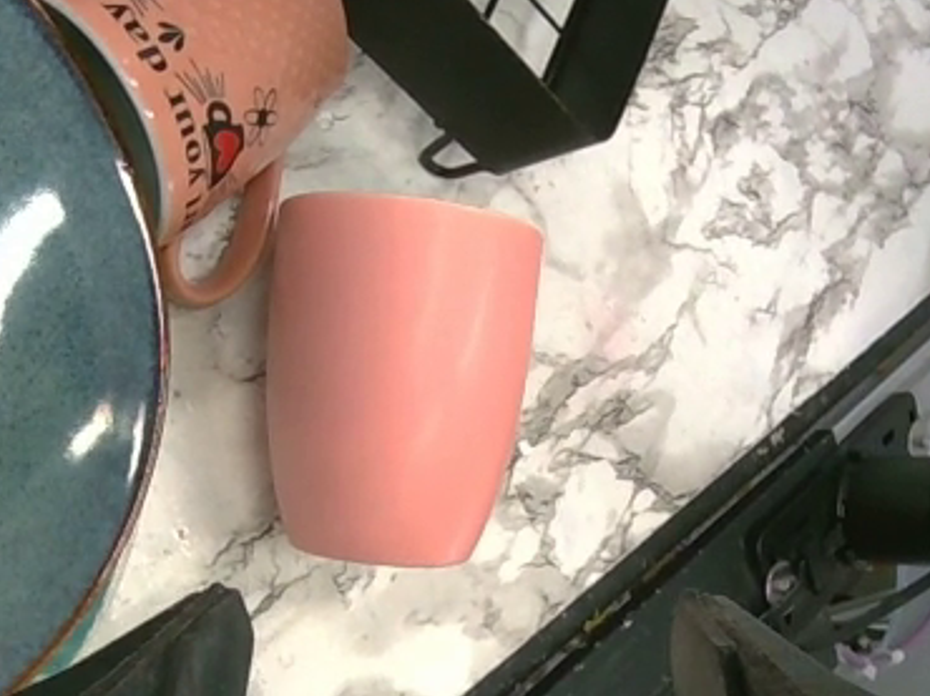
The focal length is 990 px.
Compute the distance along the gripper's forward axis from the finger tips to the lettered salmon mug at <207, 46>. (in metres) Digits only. 0.152
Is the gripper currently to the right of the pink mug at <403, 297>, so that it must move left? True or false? True
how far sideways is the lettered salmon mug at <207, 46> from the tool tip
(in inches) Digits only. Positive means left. 2.5
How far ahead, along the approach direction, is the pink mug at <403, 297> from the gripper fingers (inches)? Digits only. 5.3
